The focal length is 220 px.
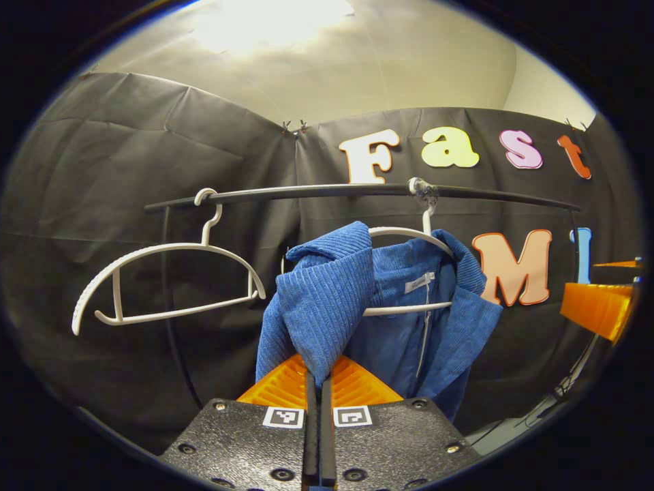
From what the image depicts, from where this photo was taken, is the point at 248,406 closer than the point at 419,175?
Yes

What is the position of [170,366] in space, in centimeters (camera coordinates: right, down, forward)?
(-44.4, 39.3, 40.8)

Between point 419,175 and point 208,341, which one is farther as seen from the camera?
point 419,175

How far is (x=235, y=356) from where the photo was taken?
606 mm

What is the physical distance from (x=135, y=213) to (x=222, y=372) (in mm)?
612

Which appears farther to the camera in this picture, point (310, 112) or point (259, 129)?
point (310, 112)

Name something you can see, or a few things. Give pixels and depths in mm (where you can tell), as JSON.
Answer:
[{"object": "empty white hanger", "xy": [154, 286]}, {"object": "blue corduroy jacket", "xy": [394, 313]}, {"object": "black rail", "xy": [318, 192], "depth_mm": 263}]

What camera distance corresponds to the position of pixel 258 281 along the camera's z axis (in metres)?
0.448

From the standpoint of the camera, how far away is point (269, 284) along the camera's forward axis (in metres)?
0.803

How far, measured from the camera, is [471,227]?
58.4 centimetres

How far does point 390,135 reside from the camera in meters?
0.795

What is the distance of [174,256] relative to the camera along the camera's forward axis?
49.7 centimetres

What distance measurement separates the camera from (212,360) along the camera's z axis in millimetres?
529

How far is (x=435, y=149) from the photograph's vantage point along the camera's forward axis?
0.698m

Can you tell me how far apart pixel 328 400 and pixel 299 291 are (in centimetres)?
6.8

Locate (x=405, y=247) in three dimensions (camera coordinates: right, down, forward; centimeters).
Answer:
(9.6, 0.3, 25.4)

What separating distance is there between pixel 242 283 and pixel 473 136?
1.092m

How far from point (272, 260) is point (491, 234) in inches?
30.94
